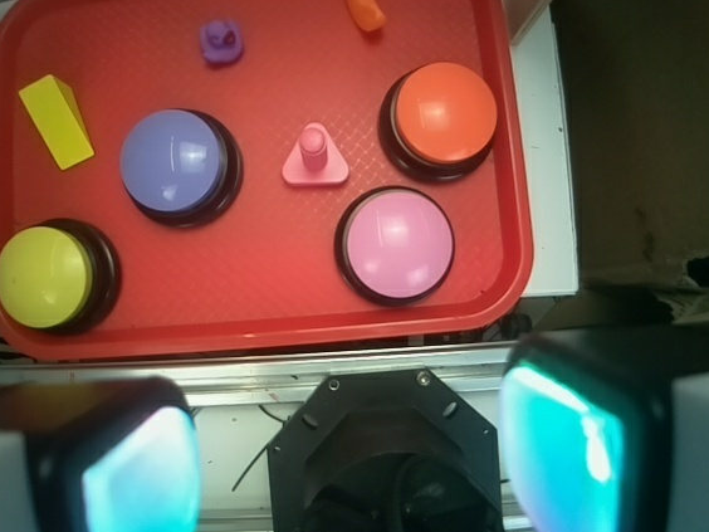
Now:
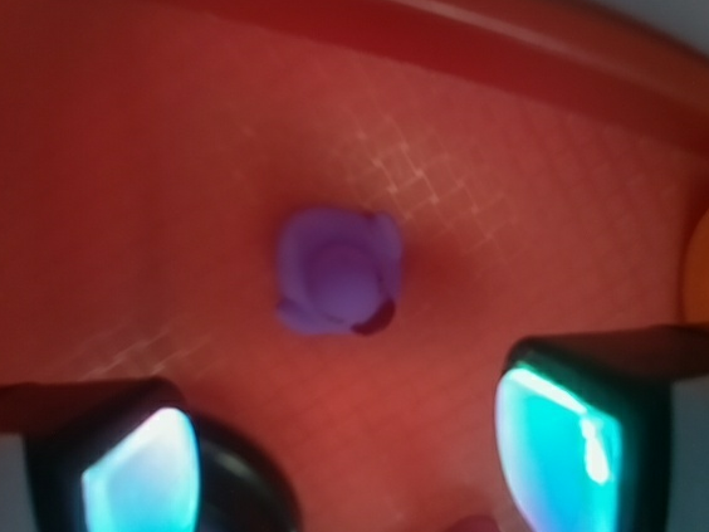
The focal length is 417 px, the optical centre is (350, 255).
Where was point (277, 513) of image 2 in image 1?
[224, 131]
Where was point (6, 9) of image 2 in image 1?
[106, 9]
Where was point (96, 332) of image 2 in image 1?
[149, 95]
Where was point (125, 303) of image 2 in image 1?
[158, 82]
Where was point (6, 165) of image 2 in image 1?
[113, 52]
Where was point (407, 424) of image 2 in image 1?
[268, 95]
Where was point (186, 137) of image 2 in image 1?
[170, 26]
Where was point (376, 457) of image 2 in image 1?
[261, 112]
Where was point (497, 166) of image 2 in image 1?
[269, 4]
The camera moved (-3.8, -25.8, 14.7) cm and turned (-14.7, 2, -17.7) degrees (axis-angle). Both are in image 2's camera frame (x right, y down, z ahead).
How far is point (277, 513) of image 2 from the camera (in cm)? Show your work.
Same point in image 1: (224, 131)
Lens distortion: too large to triangulate
Estimated depth ≈ 11.3 cm
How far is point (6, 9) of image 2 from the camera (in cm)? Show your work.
Same point in image 1: (106, 9)
Lens distortion: too large to triangulate
Estimated depth ≈ 9.5 cm
